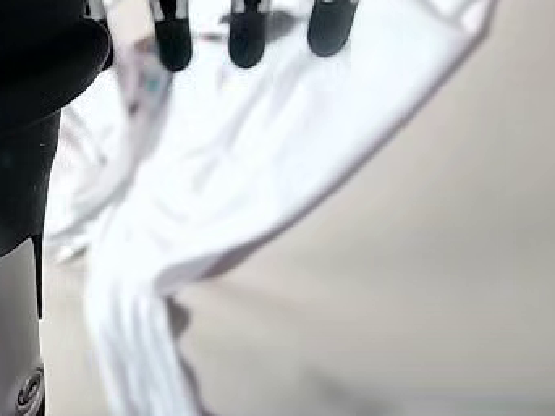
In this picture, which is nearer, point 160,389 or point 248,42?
point 248,42

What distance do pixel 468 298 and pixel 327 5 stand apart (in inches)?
7.87

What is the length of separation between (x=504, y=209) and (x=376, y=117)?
0.08 metres

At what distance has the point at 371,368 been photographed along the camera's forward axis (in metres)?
0.34

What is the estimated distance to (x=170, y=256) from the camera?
380mm

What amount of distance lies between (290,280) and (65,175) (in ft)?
0.76

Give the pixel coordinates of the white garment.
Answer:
[212,152]

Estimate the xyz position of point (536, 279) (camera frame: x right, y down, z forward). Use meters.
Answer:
(0.126, 0.035, 0.290)

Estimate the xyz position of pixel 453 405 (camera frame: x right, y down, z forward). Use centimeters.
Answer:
(10.3, 11.9, 34.4)

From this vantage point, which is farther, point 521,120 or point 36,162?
point 521,120

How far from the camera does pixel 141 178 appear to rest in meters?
0.41

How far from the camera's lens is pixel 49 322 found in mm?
471

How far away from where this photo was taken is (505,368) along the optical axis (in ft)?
1.02

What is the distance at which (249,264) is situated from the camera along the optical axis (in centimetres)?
35.8

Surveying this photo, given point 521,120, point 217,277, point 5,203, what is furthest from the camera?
point 217,277

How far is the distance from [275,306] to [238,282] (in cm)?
3.1

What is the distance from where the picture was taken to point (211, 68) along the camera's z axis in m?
0.40

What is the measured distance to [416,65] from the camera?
1.013ft
